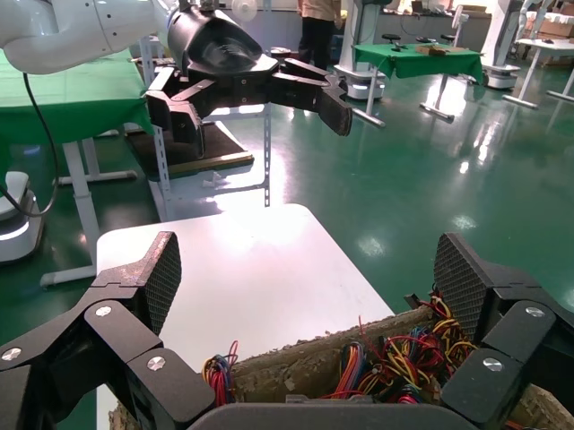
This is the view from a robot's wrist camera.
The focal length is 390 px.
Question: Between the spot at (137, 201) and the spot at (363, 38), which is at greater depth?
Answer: spot at (363, 38)

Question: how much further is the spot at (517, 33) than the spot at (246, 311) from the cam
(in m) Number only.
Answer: 3.57

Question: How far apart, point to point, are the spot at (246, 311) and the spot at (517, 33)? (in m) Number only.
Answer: 4.81

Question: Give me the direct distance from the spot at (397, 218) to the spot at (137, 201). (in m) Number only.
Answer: 1.38

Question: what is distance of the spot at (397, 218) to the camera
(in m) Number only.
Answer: 2.05

